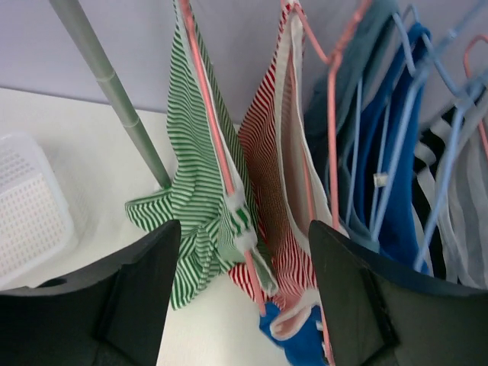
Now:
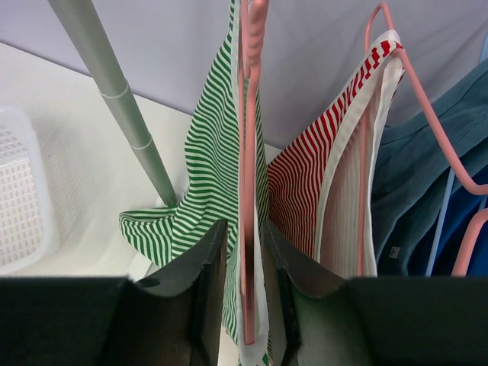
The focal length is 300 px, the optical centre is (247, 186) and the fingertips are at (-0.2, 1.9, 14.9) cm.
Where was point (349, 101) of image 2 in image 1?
[276, 53]
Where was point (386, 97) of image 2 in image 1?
[297, 42]
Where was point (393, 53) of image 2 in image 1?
[293, 11]
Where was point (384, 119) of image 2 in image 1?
[300, 58]
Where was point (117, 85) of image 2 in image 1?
[107, 70]
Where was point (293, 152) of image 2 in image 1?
[253, 112]
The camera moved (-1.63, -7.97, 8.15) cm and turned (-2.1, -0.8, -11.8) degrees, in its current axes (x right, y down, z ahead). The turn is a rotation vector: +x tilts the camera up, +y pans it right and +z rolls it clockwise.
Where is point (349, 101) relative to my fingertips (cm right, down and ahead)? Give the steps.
Match in image 1: (276, 53)
Lens distortion: small
Without the rotation = (276, 53) rotated by (2.1, 0.8, 11.8) degrees = (309, 49)
Disparity in y = 49 - 101 = -52 px
Pixels from centre = 49 - 186 = -137 px
Depth = (focal length * move down - pixels from centre * move ahead) / disparity = (300 * (-7.97) - (-137) * 8.15) / (-52) = (-2391 - (-1116.55)) / (-52) = -1274.45 / (-52) = 24.5 cm
Right of the camera = (x - centre x) * depth / focal length = (349 - 247) * 24.5 / 300 = 8.3 cm
Down from the camera = (y - centre y) * depth / focal length = (101 - 186) * 24.5 / 300 = -6.9 cm
Offset = (right, down, depth) - fingertips = (8.3, -6.9, 24.5) - (-0.2, 1.9, 14.9) = (8.5, -8.8, 9.6) cm
Between the fingers? no
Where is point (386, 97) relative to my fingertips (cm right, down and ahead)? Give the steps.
Match in image 1: (297, 42)
Lens distortion: small
Without the rotation = (297, 42) rotated by (2.1, 0.8, 11.8) degrees = (332, 42)
Disparity in y = 42 - 97 = -55 px
Pixels from centre = 42 - 186 = -144 px
Depth = (focal length * move down - pixels from centre * move ahead) / disparity = (300 * (-7.97) - (-144) * 8.15) / (-55) = (-2391 - (-1173.6)) / (-55) = -1217.4 / (-55) = 22.1 cm
Right of the camera ~ 10.5 cm
Down from the camera ~ -6.7 cm
Offset = (right, down, depth) - fingertips = (10.5, -6.7, 22.1) - (-0.2, 1.9, 14.9) = (10.7, -8.6, 7.2) cm
Between the fingers? no
